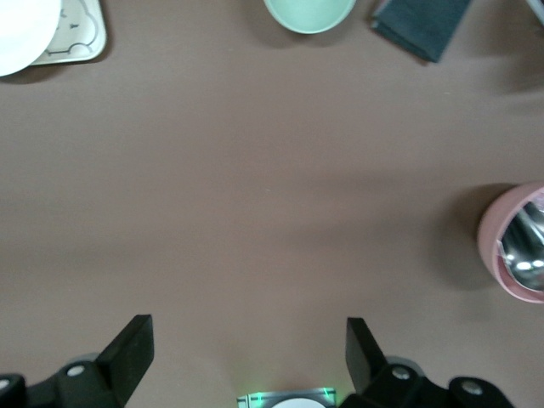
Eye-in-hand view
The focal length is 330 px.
Say the depth of point (446, 101). Give it in mm. Roughly is fine. Leave out the unit.
503
Is it the case that point (335, 376) is closer to the camera than point (342, 95)? (Y/N)
N
what is distance of point (184, 205) to the camera
Give it in mm. Roughly is fine. Leave out the unit.
521
Give an estimate of the distance between point (90, 152) and point (184, 205). Give it in mm. Roughly is fine. Leave out the unit.
157
